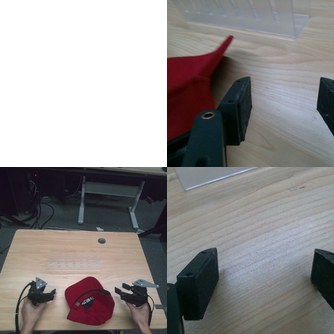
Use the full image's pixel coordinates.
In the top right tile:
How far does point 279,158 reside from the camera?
0.144 metres

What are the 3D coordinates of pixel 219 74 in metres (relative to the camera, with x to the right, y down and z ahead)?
(-0.047, -0.014, 0.244)

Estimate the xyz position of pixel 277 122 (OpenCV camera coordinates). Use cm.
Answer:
(3.1, 4.3, 16.7)

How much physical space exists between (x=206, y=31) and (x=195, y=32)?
0.027 metres

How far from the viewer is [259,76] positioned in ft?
0.708

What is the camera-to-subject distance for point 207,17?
338 mm

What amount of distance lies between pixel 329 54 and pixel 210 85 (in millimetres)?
179

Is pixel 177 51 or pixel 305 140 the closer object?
pixel 305 140

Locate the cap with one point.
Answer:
(170, 94)

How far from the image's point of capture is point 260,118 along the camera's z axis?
0.176m

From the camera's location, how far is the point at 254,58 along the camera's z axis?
241 mm

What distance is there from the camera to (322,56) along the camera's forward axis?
20.0 centimetres

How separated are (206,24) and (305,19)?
21.8 centimetres

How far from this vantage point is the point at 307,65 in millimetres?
200

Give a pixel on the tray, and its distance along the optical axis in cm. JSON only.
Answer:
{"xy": [243, 16], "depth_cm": 26.8}

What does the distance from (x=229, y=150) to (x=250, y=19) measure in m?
0.209

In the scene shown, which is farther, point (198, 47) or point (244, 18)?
point (198, 47)

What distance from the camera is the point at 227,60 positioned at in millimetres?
258

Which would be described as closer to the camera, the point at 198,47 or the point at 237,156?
the point at 237,156
